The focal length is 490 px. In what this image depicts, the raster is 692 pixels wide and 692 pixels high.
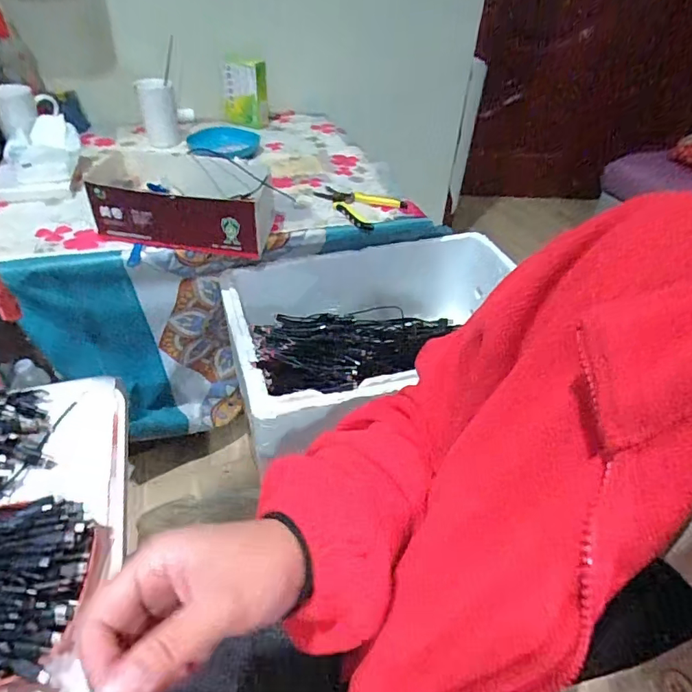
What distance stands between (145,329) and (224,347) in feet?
0.537

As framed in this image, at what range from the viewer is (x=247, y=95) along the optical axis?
1079mm

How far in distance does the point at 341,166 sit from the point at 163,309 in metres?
0.464

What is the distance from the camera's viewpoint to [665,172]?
1584 mm

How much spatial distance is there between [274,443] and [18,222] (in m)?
0.529

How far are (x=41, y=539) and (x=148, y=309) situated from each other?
0.517 metres

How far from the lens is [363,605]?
0.281 meters

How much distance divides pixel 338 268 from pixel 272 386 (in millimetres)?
319

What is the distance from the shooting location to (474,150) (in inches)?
69.69

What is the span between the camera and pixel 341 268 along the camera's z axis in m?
0.903

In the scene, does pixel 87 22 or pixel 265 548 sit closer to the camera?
pixel 265 548

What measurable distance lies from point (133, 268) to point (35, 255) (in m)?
0.135

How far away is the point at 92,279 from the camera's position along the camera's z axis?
2.413 feet

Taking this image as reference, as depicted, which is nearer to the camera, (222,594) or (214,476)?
(222,594)

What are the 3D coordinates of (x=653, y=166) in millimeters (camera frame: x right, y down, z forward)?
(1008, -589, 1598)

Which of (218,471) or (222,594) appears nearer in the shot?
(222,594)

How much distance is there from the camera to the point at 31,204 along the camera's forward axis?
2.612 ft

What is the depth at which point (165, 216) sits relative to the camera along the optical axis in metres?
0.705

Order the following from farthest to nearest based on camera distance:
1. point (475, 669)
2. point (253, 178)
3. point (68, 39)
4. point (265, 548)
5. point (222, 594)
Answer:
1. point (68, 39)
2. point (253, 178)
3. point (265, 548)
4. point (222, 594)
5. point (475, 669)

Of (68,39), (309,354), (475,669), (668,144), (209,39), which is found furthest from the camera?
(668,144)

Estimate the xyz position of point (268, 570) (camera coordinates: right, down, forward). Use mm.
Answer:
(-40, 117, 253)

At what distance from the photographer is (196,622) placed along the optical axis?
22.8 cm

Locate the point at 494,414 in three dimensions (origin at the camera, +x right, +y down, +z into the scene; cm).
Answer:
(8.2, 3.8, 26.9)
